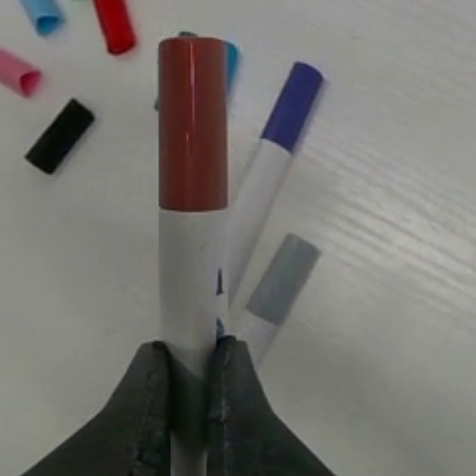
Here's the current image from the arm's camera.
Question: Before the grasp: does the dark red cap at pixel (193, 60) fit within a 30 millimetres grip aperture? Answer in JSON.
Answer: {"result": true}

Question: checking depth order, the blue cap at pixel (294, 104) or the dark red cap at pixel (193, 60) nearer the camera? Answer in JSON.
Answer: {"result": "dark red cap"}

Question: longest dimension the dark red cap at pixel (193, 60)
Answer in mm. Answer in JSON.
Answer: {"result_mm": 29}

